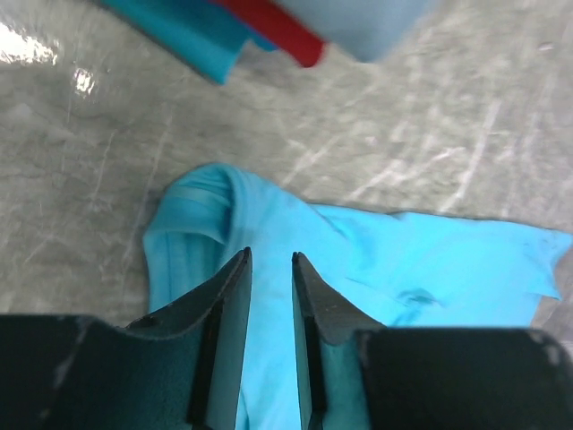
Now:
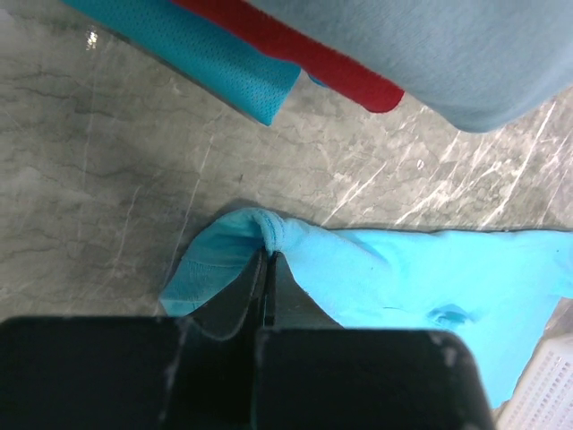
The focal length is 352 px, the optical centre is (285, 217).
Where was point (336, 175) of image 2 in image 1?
[291, 141]
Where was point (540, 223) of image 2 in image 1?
[504, 215]
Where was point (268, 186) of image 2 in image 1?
[228, 144]
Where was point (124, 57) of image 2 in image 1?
[103, 22]
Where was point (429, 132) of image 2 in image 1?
[376, 111]
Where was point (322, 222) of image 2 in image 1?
[281, 184]
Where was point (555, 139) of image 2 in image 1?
[506, 133]
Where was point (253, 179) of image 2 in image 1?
[215, 136]
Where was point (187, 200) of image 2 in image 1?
[156, 148]
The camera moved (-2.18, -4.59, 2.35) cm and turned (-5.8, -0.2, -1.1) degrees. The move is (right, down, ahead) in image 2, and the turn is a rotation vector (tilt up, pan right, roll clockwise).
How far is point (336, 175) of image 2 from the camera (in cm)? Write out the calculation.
Match in image 1: (291, 141)
Lens distortion: small
Corrected for the turn = (291, 141) rotated by (5.8, 0.2, 1.1) degrees = (294, 103)
Parallax in y = 103 - 175 = -72 px
Pixels from centre = 103 - 217 = -114 px
Depth = (focal length · move down - pixels from centre · move ahead) / parallax = (352 · (-4.59) - (-114) · 2.35) / (-72) = (-1615.68 - (-267.9)) / (-72) = -1347.78 / (-72) = 18.7 cm
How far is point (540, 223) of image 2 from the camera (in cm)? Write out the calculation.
Match in image 1: (504, 215)
Lens distortion: small
Corrected for the turn = (504, 215) rotated by (5.8, 0.2, 1.1) degrees = (507, 183)
Parallax in y = 183 - 223 = -40 px
Pixels from centre = 183 - 217 = -34 px
Depth = (focal length · move down - pixels from centre · move ahead) / parallax = (352 · (-4.59) - (-34) · 2.35) / (-40) = (-1615.68 - (-79.9)) / (-40) = -1535.78 / (-40) = 38.4 cm
